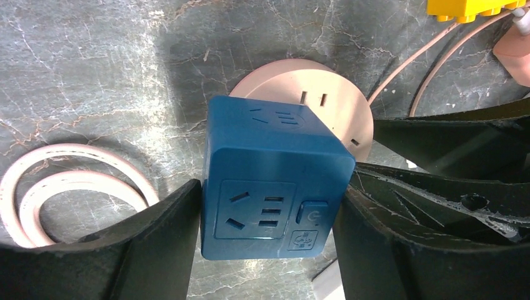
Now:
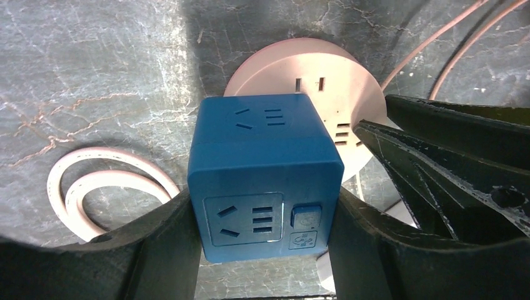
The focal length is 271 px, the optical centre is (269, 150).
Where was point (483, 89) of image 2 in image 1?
[453, 105]
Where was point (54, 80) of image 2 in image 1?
[57, 96]
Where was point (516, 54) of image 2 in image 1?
[476, 74]
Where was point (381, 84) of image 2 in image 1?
[368, 100]
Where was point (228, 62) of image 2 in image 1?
[231, 79]
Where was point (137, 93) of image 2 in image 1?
[141, 109]
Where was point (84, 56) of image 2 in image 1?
[91, 72]
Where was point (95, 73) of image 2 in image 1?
[100, 89]
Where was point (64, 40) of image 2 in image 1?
[72, 57]
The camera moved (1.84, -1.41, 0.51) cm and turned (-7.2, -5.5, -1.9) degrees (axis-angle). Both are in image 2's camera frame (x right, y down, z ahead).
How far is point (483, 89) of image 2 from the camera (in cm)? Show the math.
In image 1: (453, 105)
Lens distortion: small
Without the rotation = (453, 105) rotated by (7.2, 5.5, 1.9) degrees = (502, 71)
Shift in x = 502 - 483 = 19 px
Pixels from centre = 502 - 269 = 233 px
Depth = (focal length × move right - pixels from centre × move ahead) / shift = (271 × 1.84 - 233 × 0.51) / 19 = (498.64 - 118.83) / 19 = 379.81 / 19 = 20.0 cm
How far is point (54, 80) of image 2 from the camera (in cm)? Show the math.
In image 1: (57, 96)
Lens distortion: small
Without the rotation = (57, 96) rotated by (7.2, 5.5, 1.9) degrees = (92, 58)
Shift in x = 92 - 54 = 38 px
Pixels from centre = 92 - 269 = -177 px
Depth = (focal length × move right - pixels from centre × move ahead) / shift = (271 × 1.84 - (-177) × 0.51) / 38 = (498.64 - (-90.27)) / 38 = 588.91 / 38 = 15.5 cm
